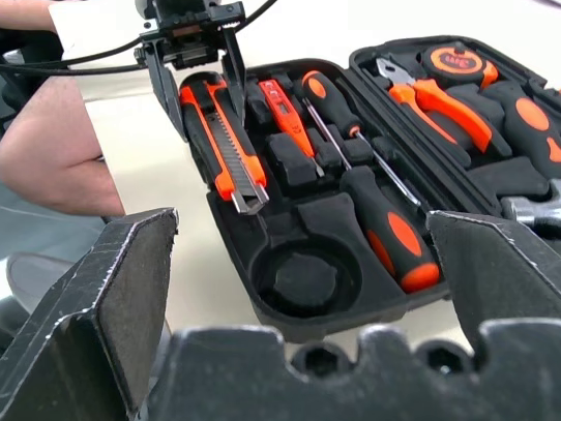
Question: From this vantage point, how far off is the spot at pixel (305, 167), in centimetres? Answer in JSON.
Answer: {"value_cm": 27.4}

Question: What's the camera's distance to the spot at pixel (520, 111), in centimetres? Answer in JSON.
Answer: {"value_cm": 30.8}

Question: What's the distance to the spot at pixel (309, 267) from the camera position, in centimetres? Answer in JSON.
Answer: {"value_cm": 22.4}

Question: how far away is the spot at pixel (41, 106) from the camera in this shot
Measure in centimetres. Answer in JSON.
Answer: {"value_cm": 79.2}

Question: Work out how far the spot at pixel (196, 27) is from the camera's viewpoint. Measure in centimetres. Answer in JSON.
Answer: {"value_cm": 26.7}

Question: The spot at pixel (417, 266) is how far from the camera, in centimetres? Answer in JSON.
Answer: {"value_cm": 21.6}

